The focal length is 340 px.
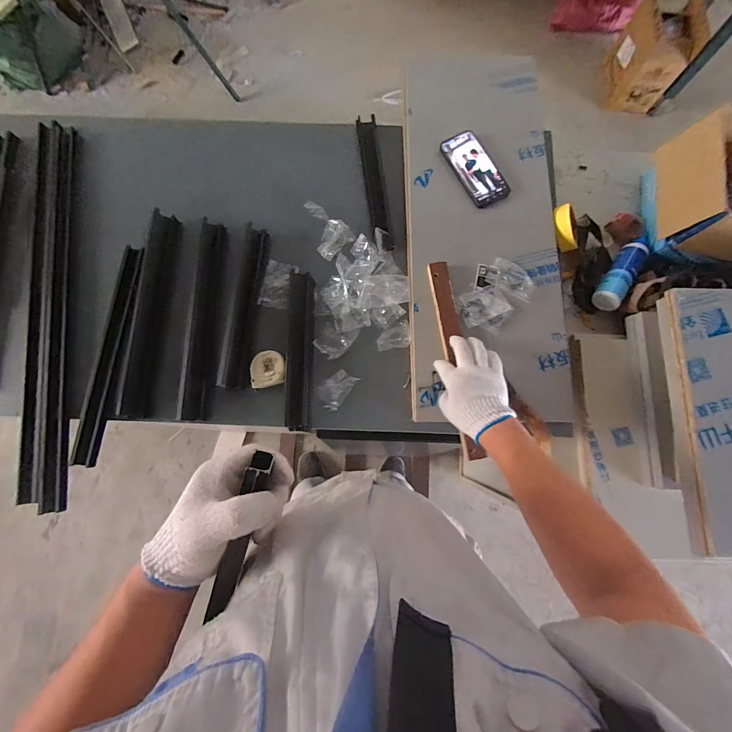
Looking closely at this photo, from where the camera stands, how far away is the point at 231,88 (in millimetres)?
1653

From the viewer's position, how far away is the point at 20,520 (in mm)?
1410

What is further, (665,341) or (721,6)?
(721,6)

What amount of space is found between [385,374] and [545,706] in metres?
0.511

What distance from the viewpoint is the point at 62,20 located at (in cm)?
177.3

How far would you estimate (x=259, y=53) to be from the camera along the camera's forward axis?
5.996ft

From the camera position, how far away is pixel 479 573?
333 mm

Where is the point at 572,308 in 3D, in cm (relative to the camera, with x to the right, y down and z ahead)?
(43.7, -12.2, 72.8)

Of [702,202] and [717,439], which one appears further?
[702,202]

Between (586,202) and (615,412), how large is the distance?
18.33 inches

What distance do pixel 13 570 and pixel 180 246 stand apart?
1643 mm

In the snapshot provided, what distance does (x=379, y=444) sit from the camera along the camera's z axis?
132.9cm

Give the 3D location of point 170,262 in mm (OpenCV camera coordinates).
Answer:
(-387, -204, 683)

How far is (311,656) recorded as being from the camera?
0.653 ft

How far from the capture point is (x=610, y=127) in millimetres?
1621

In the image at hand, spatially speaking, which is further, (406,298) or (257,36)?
(257,36)

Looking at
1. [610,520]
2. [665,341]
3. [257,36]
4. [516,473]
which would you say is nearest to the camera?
[610,520]

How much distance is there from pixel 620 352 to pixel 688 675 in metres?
0.577

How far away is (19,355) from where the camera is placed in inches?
27.41

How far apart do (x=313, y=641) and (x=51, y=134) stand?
110.3cm

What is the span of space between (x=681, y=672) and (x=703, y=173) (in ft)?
2.530

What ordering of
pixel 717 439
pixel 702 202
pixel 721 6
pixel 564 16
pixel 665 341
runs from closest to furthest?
pixel 717 439
pixel 665 341
pixel 702 202
pixel 721 6
pixel 564 16

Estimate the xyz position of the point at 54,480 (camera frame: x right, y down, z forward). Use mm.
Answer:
(-567, 208, 627)
